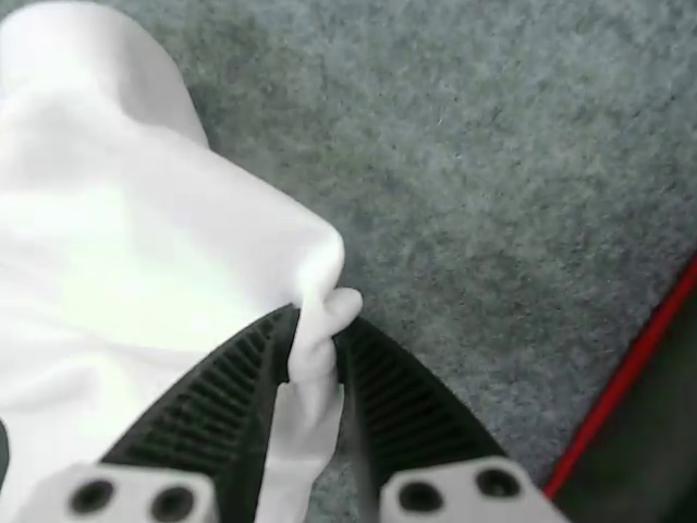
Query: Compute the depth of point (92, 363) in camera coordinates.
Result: Roughly 0.136 meters from the viewpoint.
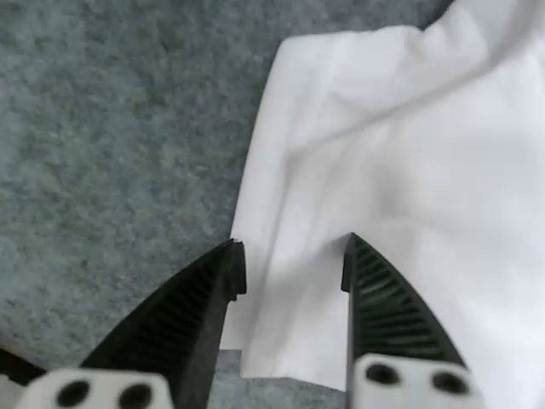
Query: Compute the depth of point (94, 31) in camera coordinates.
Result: Roughly 0.098 meters from the viewpoint.
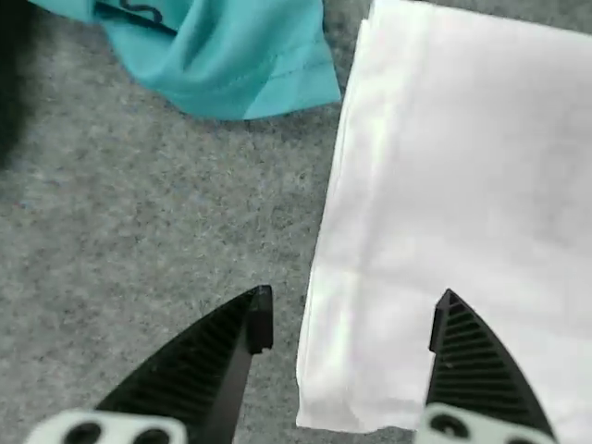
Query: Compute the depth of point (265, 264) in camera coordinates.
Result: Roughly 0.157 meters from the viewpoint.
